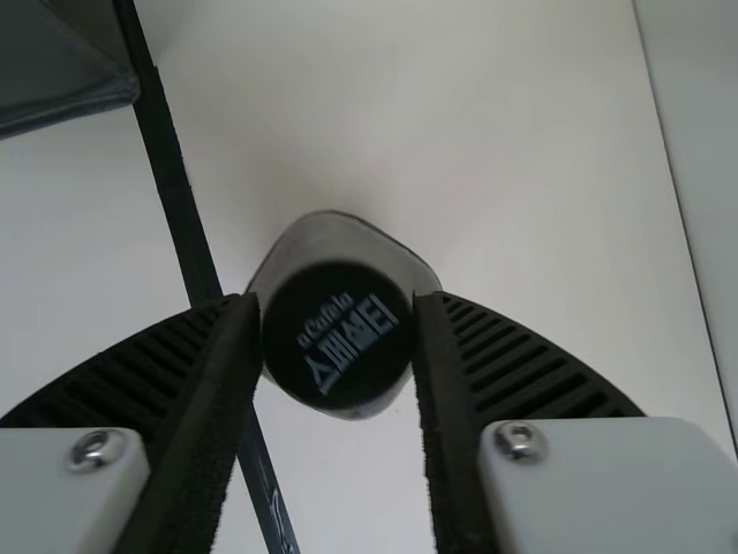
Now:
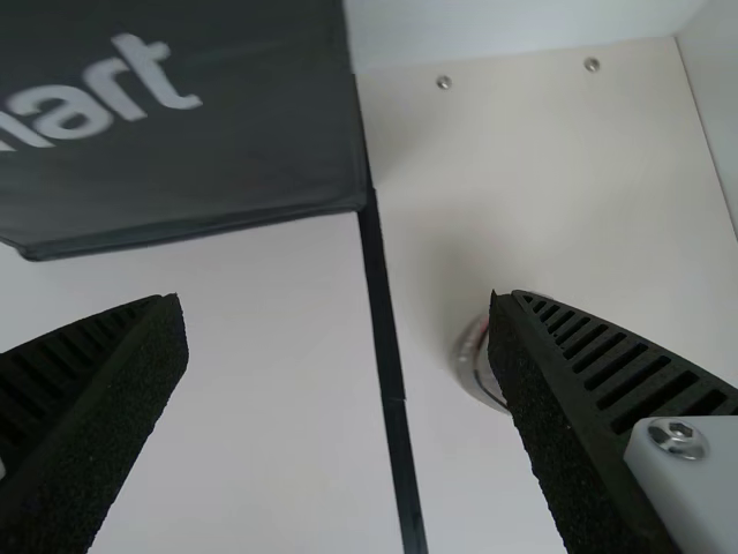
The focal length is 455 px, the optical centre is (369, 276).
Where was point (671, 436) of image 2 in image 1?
on the gripper
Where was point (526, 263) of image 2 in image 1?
[381, 155]
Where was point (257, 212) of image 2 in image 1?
out of view
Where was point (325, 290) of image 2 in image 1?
[104, 227]
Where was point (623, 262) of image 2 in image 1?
[511, 138]
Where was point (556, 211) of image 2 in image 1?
[419, 75]
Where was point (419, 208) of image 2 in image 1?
[223, 90]
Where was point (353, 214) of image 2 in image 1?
[128, 106]
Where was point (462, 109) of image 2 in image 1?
out of view
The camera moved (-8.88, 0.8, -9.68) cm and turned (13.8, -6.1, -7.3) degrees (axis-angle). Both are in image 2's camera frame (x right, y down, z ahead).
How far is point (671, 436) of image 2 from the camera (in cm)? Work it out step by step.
Same point in image 1: it moves with the camera, so can't triangulate
Estimated depth ≈ 6.1 cm
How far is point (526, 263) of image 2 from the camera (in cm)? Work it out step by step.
Same point in image 1: (381, 155)
Lens distortion: small
Corrected for the turn = (381, 155) rotated by (-13.8, 6.1, 7.3) degrees = (437, 272)
Parallax in x = 437 − 526 = -89 px
Pixels from centre = 437 − 369 = 68 px
Depth = (focal length × move right − pixels from centre × move ahead) ÷ parallax = (455 × (-8.88) − 68 × (-9.68)) ÷ (-89) = (-4040.4 − (-658.24)) ÷ (-89) = -3382.16 ÷ (-89) = 38.0 cm
